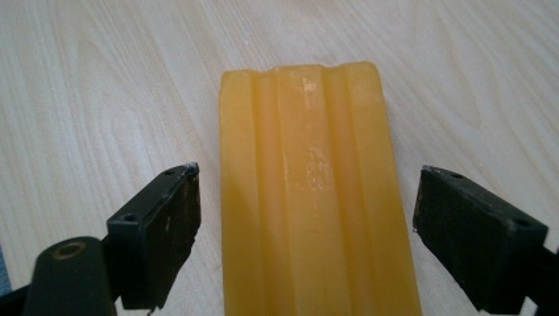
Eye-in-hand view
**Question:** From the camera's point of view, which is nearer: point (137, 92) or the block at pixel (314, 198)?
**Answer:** the block at pixel (314, 198)

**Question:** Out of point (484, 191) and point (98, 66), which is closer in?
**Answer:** point (484, 191)

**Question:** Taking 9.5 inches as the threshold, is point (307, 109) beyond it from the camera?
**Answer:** no

